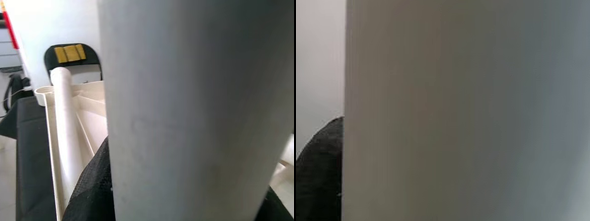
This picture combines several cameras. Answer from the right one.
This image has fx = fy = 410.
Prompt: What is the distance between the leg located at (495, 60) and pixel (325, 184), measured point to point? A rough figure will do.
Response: 4 cm.

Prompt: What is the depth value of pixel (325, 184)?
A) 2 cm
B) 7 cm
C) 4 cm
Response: B) 7 cm

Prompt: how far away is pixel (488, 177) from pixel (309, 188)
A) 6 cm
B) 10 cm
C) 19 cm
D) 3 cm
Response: D) 3 cm

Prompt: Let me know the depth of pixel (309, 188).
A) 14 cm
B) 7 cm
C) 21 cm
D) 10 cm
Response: B) 7 cm

